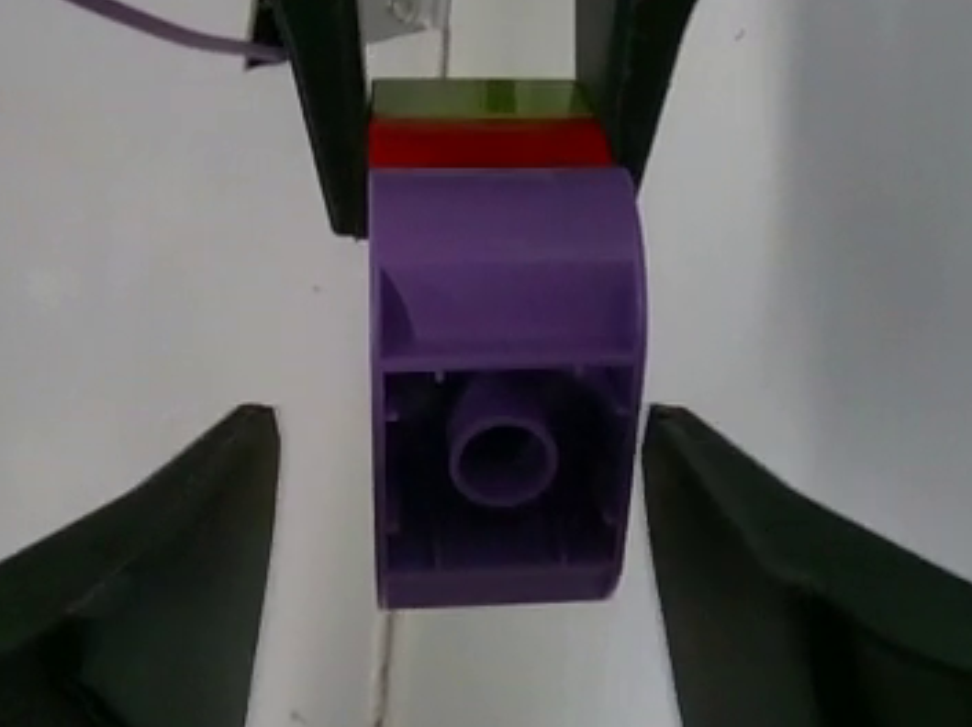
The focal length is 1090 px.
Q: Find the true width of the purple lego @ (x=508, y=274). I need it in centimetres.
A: 3.1 cm
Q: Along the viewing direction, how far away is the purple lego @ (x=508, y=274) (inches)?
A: 4.9 in
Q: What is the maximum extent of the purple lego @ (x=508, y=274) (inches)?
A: 2.2 in
